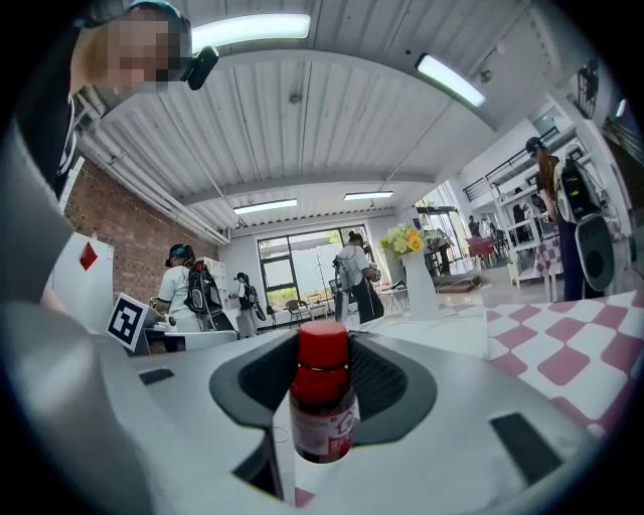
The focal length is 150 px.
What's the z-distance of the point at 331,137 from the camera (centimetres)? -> 191.1
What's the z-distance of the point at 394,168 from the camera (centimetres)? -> 281.6
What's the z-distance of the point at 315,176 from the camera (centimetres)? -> 266.8
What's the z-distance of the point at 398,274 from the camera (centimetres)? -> 401.2
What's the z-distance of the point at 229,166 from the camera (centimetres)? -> 196.9
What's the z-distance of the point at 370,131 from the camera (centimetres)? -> 186.4
